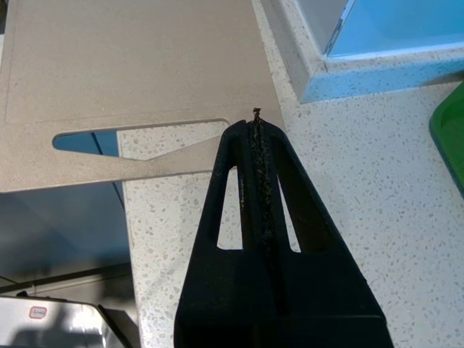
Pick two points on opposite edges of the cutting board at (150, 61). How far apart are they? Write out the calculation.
Real size ≈ 23.6 cm
Endpoints: (1, 61), (267, 61)
Size in pixels = 267 − 1 = 266 px
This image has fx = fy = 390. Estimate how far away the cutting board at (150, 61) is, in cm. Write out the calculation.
Depth = focal length × real size ÷ size in pixels = 390 × 23.6 ÷ 266 = 34.6 cm
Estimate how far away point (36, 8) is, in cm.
36.3
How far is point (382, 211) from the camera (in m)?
0.29
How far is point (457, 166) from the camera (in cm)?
30.9
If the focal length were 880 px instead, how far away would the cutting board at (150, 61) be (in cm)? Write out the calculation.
Depth = focal length × real size ÷ size in pixels = 880 × 23.6 ÷ 266 = 78.1 cm
